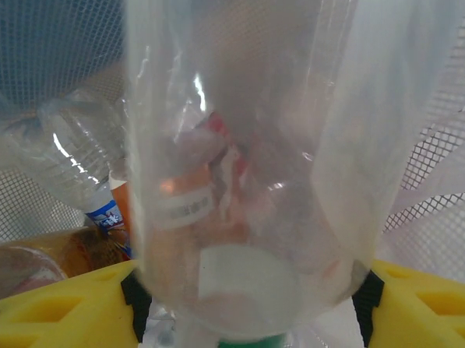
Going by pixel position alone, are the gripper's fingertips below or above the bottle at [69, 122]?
Below.

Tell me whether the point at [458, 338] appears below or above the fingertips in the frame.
Below.

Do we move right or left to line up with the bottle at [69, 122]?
Left.

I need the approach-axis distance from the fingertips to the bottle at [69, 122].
~12.5 centimeters.

